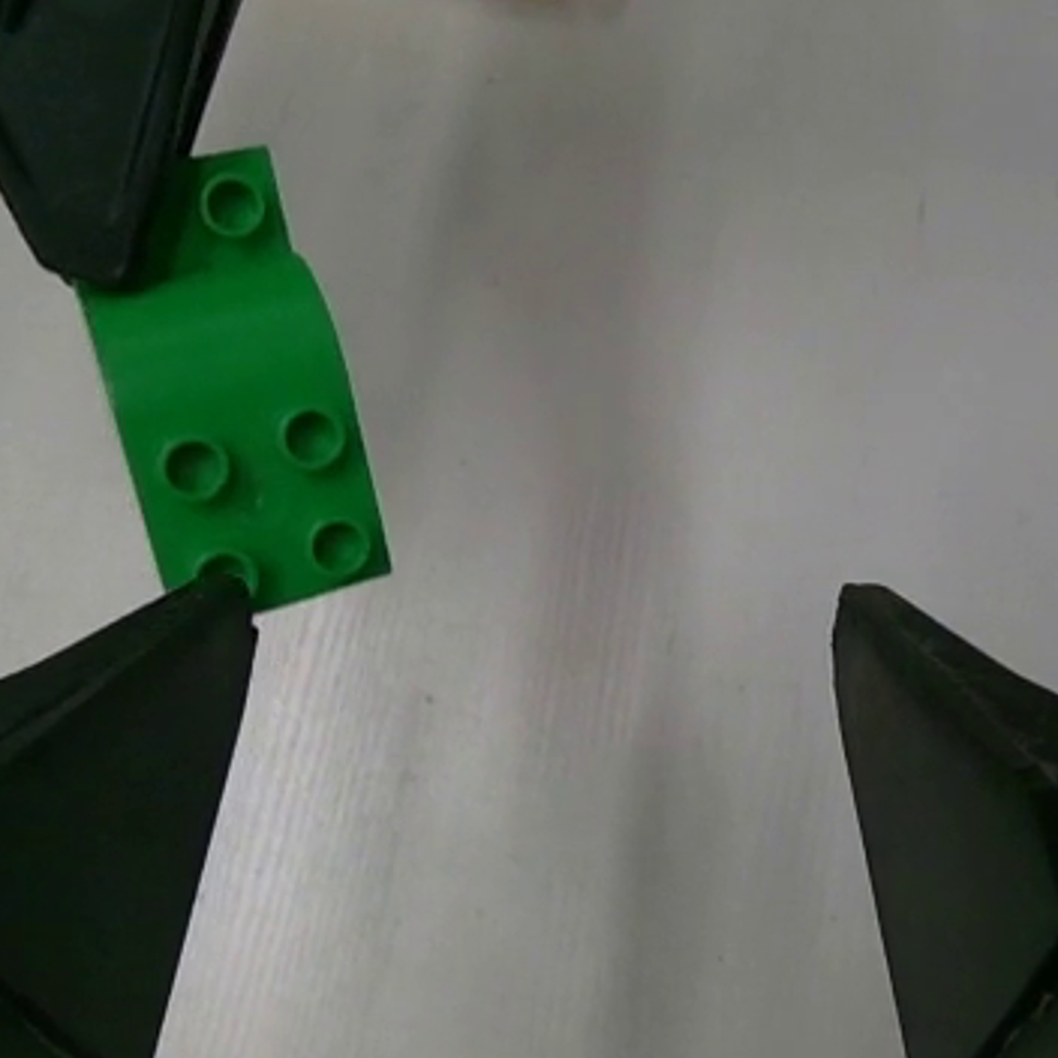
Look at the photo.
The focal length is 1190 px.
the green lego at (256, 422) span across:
3 centimeters.
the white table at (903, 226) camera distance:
41 centimeters.
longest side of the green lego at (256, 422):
6 centimeters.
